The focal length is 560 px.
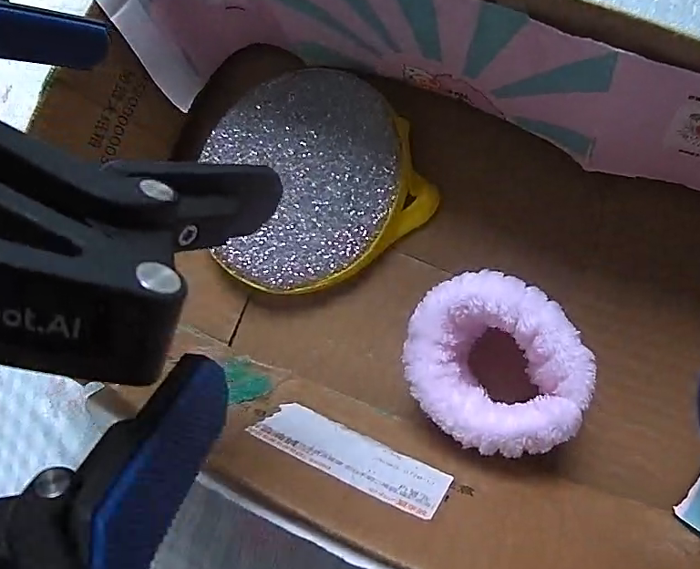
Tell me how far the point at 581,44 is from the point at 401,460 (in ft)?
0.493

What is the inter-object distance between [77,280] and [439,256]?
186mm

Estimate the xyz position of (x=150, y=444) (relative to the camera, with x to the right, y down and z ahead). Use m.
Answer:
(-0.034, 0.028, 0.089)

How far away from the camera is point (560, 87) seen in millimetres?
176

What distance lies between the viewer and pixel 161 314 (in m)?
0.082

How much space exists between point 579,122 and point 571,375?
93 mm

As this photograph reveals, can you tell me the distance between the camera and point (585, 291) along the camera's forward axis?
0.217 metres

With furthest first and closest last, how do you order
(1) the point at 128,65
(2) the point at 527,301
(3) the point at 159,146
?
(3) the point at 159,146 > (1) the point at 128,65 > (2) the point at 527,301

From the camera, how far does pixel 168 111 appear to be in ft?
0.892

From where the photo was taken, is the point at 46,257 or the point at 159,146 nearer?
the point at 46,257

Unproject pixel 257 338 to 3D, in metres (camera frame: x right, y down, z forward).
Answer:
(-0.045, 0.027, 0.268)

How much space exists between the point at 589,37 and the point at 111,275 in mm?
145

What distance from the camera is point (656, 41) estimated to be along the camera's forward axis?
0.131 meters

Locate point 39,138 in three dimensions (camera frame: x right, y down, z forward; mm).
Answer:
(-143, -58, 219)

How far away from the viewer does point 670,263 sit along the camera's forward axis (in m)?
0.204

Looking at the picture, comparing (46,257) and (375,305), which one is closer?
(46,257)

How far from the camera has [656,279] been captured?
0.677ft

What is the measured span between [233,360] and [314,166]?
9.5cm

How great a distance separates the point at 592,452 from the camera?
0.207m

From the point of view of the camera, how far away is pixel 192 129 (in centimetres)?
28.9

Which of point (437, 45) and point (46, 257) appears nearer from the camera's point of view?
point (46, 257)

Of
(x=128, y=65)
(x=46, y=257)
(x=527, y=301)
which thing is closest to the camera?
(x=46, y=257)

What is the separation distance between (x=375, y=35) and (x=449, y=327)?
0.124 meters
